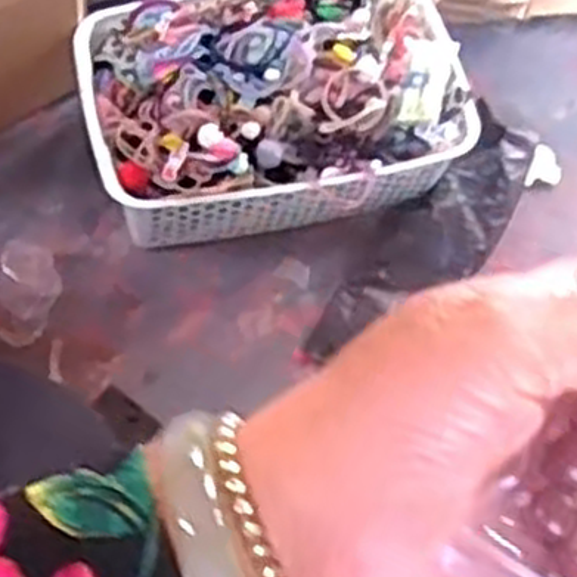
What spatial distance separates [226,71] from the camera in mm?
826

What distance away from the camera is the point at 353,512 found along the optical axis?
25.8 centimetres

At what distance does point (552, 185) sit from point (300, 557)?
0.763 metres

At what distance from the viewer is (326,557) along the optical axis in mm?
262

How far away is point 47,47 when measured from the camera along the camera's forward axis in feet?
2.821

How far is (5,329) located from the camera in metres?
0.846

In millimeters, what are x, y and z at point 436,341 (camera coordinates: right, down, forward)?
(34, 12, 262)

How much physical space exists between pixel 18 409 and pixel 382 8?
2.012 ft

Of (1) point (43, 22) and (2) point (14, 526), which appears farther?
(1) point (43, 22)

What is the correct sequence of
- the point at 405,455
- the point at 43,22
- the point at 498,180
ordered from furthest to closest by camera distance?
the point at 498,180 > the point at 43,22 > the point at 405,455

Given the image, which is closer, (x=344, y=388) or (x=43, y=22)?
(x=344, y=388)

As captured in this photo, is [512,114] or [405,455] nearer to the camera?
[405,455]

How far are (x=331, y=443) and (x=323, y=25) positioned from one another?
0.632 m

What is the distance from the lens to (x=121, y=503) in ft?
0.836

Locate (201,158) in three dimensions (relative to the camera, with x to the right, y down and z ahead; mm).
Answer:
(-65, -97, 811)

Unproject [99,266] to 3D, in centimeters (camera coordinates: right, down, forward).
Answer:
(-15.4, -1.8, 88.1)

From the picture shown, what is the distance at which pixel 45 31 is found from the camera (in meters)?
0.839

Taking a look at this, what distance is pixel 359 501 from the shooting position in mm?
257

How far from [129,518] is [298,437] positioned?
4.4cm

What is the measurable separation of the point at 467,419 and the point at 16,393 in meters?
0.200

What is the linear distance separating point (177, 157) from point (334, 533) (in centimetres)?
58.2

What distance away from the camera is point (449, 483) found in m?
0.260

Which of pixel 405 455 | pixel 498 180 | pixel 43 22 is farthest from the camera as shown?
pixel 498 180
